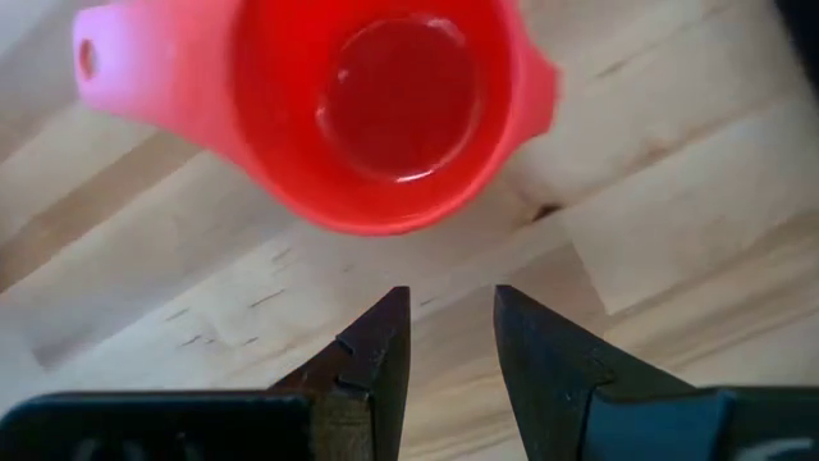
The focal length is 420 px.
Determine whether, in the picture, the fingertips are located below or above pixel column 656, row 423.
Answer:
above
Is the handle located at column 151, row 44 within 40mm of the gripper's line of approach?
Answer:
no
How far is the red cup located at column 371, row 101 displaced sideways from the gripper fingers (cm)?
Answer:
2.8cm to the left
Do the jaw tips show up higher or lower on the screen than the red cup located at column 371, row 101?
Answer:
lower
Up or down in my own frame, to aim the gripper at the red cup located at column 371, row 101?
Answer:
up
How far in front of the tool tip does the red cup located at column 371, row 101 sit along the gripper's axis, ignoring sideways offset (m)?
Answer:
approx. 0.064m
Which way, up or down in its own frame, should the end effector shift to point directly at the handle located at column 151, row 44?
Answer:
up
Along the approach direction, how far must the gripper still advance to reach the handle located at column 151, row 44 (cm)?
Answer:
approx. 3.0cm
